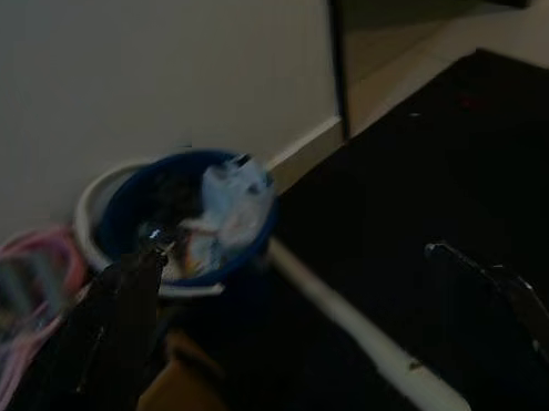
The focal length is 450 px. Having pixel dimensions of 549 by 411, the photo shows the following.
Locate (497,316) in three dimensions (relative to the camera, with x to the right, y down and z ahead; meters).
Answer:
(0.040, 0.020, 0.082)

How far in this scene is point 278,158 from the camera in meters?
1.039

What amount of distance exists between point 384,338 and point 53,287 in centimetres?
55.8

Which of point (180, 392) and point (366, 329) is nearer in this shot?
point (180, 392)

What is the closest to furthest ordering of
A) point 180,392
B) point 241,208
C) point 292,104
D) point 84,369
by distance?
point 84,369, point 180,392, point 241,208, point 292,104

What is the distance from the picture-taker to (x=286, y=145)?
104.3 centimetres

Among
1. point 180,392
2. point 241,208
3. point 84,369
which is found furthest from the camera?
point 241,208

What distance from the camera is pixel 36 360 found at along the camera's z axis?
0.234ft

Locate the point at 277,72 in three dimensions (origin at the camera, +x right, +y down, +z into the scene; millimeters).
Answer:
(6, -268, 908)

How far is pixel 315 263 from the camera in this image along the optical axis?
0.948 meters

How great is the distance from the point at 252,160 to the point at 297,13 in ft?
1.045

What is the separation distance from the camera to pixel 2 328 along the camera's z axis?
0.557 metres

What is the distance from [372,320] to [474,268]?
0.799 metres

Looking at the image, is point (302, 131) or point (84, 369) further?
point (302, 131)

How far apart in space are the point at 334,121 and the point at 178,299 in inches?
25.14

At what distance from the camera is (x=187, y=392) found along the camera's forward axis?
583 millimetres

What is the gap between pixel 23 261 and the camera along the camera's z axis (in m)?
0.609

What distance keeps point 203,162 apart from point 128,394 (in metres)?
0.741

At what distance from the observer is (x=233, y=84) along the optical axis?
2.804ft

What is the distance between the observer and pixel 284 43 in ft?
2.894

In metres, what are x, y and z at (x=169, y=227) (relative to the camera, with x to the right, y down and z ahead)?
(-0.178, 0.038, 0.760)

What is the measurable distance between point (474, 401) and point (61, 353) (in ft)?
0.253

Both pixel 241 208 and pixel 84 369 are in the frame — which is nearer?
pixel 84 369
